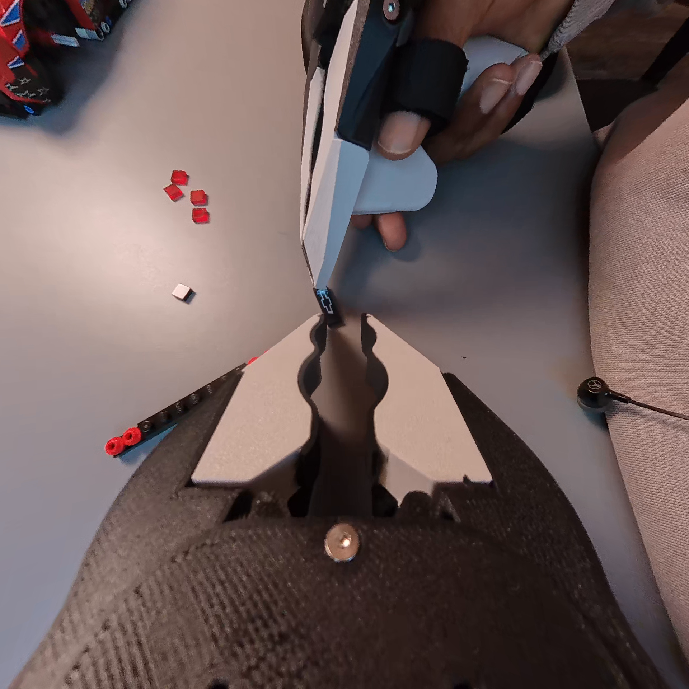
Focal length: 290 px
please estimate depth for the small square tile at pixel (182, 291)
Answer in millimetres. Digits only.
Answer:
160
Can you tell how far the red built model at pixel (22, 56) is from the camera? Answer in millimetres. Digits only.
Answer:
177
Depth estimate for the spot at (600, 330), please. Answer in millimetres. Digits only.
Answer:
153
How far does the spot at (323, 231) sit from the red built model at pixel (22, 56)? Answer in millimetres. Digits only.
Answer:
231
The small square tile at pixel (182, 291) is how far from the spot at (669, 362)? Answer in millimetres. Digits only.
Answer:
237
